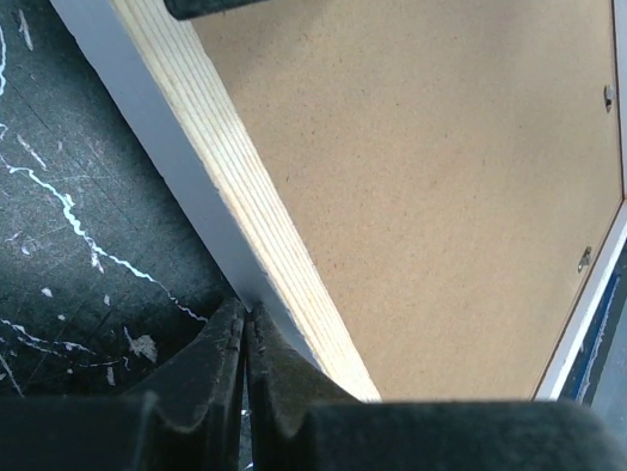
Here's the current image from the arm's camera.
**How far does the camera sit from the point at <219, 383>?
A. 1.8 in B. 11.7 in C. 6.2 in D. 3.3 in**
D

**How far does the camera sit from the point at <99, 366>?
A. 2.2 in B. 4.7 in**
B

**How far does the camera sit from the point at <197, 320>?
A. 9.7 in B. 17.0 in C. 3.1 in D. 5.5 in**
D

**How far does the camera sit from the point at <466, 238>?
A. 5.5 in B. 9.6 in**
B

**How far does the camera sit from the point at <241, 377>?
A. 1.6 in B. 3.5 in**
B

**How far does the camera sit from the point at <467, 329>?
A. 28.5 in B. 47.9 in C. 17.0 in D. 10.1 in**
D

